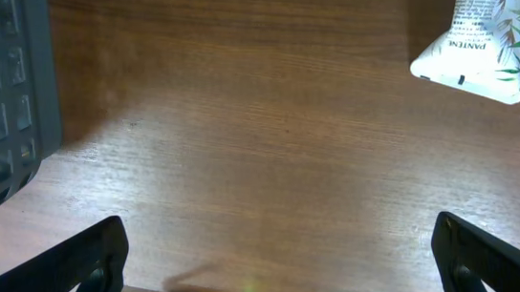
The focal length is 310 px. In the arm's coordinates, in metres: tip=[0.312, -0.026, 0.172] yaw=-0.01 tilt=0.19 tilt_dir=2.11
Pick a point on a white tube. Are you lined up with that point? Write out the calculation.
White tube: at (470, 60)
Spot straight below the gripper: (302, 99)
Gap right in the picture ≈ 0.113 m
Gap up in the picture ≈ 0.040 m
Picture right, in the arm's axes = (cos(yaw), sin(yaw)) = (cos(-0.01), sin(-0.01)) = (1.000, -0.010)
Picture up, in the arm's axes = (-sin(yaw), cos(yaw)) = (0.010, 1.000)
Move = gap right * picture right + gap up * picture up = 0.113 * (1.000, -0.010) + 0.040 * (0.010, 1.000) = (0.113, 0.039) m
New position = tip + move = (0.312, -0.026) + (0.113, 0.039) = (0.425, 0.013) m
Length of the move = sqrt(0.113^2 + 0.039^2) = 0.120 m
Lined up (within 0.02 m)? 0.120 >= 0.02, so no
